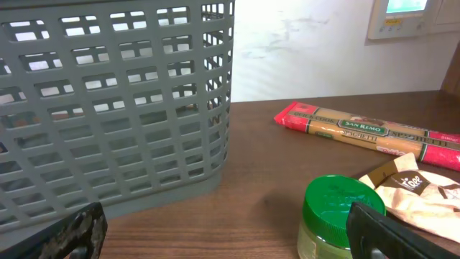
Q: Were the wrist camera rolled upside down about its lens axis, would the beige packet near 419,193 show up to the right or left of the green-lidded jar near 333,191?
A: left
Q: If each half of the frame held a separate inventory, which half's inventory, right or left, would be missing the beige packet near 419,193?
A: left
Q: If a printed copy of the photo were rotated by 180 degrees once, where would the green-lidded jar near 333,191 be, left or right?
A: left
